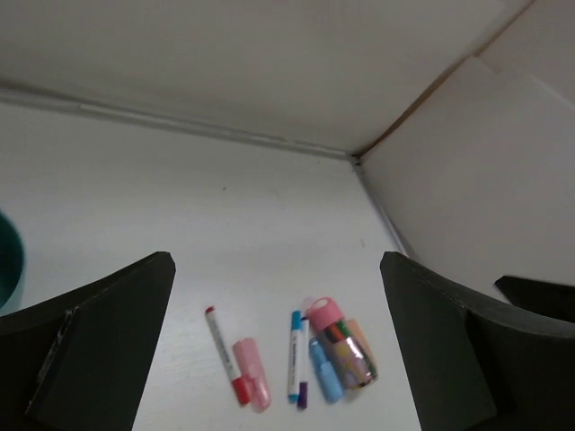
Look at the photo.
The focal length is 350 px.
> Going 3 inches along the direction the fingers point: short of the blue cap at (x=330, y=383) still?
a: No
b: Yes
a
> Quick one: fingertip distance to the teal organiser bowl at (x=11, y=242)?
a: 5.2 inches
b: 2.4 inches
c: 1.1 inches
d: 11.1 inches
d
> My fingers vs the blue cap at (x=330, y=383): how far apart, left to right?
a: left by 2.4 inches
b: right by 2.4 inches
b
